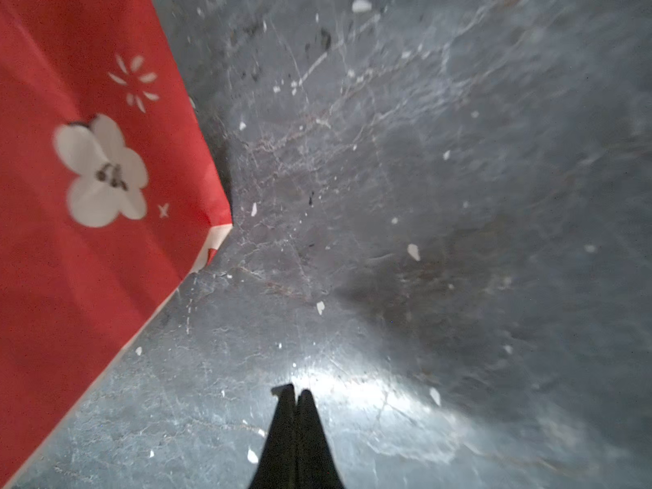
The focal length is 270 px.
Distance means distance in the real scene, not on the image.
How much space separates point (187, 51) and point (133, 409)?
24.5 centimetres

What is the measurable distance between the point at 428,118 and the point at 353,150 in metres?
0.032

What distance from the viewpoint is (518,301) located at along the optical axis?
10.8 centimetres

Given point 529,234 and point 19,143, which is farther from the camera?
point 529,234

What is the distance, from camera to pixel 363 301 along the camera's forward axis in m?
0.129

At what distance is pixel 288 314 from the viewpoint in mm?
144

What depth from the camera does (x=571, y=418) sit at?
0.103 meters

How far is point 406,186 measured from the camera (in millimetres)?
120

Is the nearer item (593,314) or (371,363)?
(593,314)

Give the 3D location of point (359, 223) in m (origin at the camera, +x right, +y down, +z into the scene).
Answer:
(0.014, -0.009, 0.128)

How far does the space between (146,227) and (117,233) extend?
0.012 metres

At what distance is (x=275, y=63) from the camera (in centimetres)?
14.1

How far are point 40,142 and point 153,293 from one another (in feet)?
0.205

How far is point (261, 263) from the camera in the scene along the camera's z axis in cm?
15.0

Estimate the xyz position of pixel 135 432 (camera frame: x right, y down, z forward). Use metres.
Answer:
(-0.149, 0.137, 0.198)

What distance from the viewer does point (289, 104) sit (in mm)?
140

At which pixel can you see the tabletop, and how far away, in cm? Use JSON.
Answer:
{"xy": [431, 169], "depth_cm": 11.6}

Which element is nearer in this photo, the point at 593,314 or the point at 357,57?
the point at 593,314
